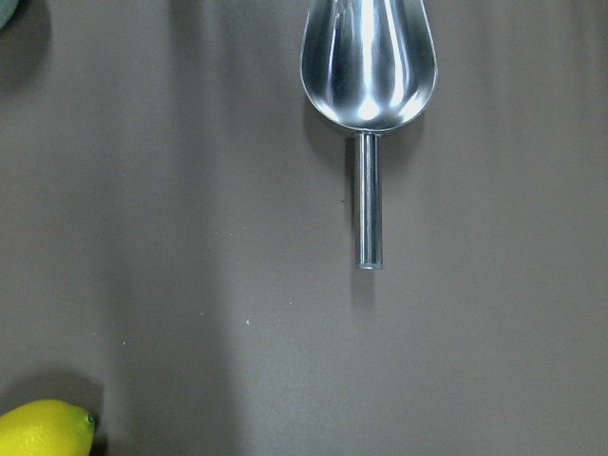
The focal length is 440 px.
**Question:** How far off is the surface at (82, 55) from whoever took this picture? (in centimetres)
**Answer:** Around 33.9 centimetres.

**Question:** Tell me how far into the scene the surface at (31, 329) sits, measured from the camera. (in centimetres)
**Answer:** Estimated at 34.0 centimetres.

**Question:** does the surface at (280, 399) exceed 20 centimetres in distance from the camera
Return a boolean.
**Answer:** True

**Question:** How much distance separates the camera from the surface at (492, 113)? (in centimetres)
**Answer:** It's roughly 35.4 centimetres from the lens.

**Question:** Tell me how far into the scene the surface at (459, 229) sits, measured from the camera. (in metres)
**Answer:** Its depth is about 0.354 metres.

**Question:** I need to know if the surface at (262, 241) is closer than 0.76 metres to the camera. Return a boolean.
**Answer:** True

